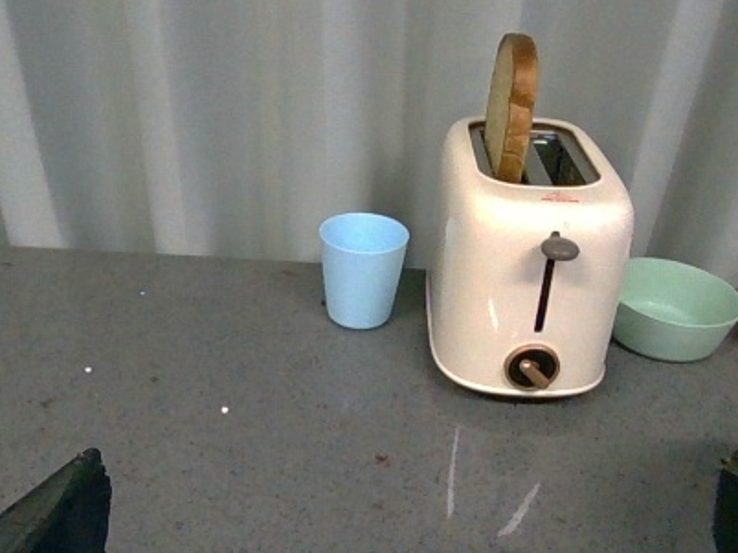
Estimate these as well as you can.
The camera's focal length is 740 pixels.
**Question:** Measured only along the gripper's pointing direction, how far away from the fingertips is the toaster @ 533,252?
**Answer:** Approximately 37.8 centimeters.

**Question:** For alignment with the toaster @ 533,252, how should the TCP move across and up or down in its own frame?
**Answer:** The gripper should go 12.1 centimeters right and 13.9 centimeters down.

